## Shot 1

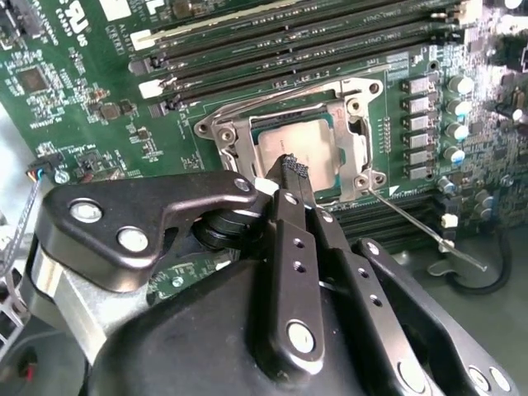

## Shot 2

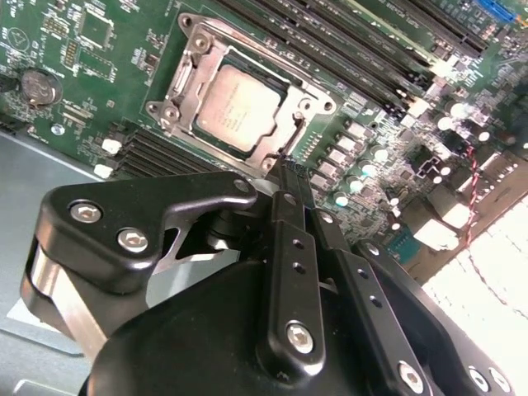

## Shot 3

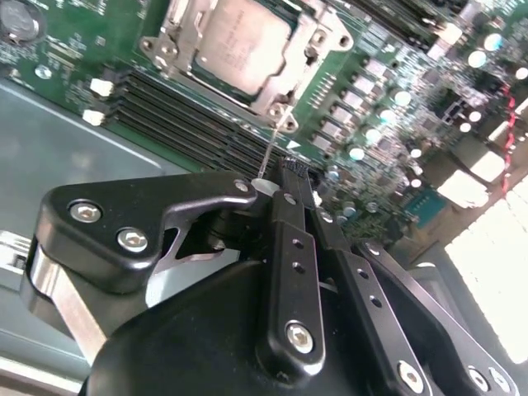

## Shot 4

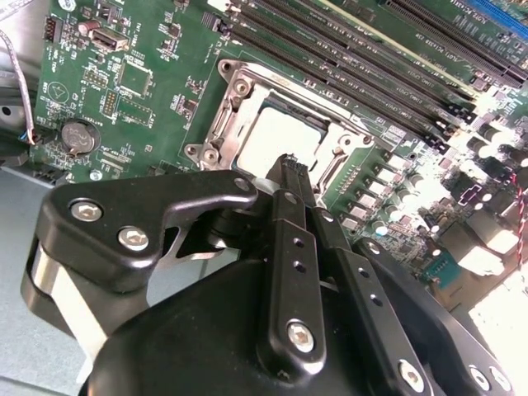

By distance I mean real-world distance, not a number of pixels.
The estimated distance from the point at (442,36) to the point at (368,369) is 16.4 cm.
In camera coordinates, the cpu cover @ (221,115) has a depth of 19.2 cm.
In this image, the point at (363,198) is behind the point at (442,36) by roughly 5.2 cm.
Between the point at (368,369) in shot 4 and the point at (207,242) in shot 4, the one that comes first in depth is the point at (368,369) in shot 4.
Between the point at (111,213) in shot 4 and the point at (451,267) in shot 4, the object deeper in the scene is the point at (451,267) in shot 4.
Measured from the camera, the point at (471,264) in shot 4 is 21.0 cm away.
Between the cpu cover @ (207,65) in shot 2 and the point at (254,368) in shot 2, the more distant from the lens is the cpu cover @ (207,65) in shot 2.
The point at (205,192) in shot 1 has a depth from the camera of 10.0 cm.
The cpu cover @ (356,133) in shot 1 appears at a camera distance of 18.3 cm.
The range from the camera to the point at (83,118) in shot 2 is 21.3 cm.
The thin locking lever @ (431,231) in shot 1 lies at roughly 21.2 cm from the camera.
